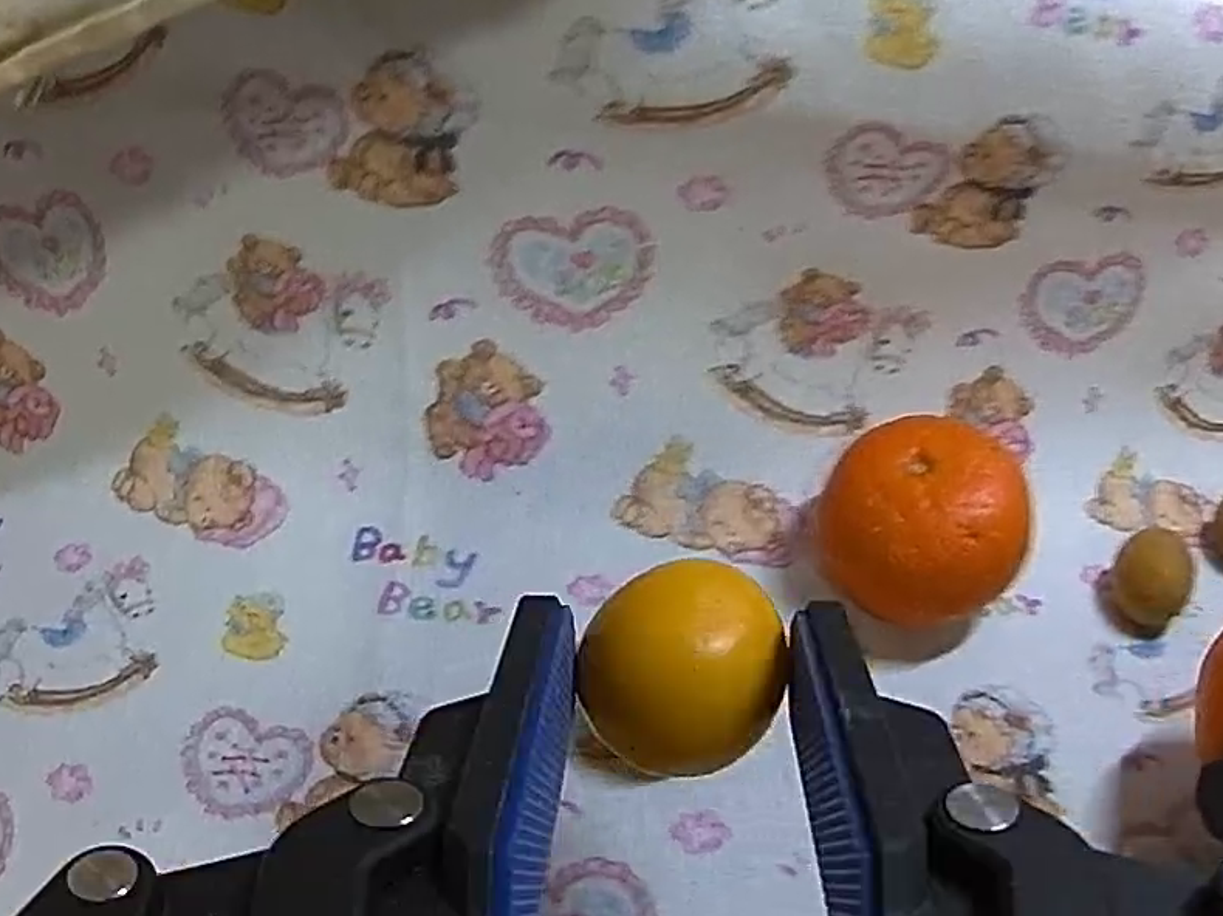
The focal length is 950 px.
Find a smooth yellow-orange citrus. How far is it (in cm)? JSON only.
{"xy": [688, 649], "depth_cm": 11.1}
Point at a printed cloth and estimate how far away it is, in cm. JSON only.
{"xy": [34, 495], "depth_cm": 21.2}
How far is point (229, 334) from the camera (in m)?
0.213
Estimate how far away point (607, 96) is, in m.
0.187
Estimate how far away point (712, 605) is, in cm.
11.5
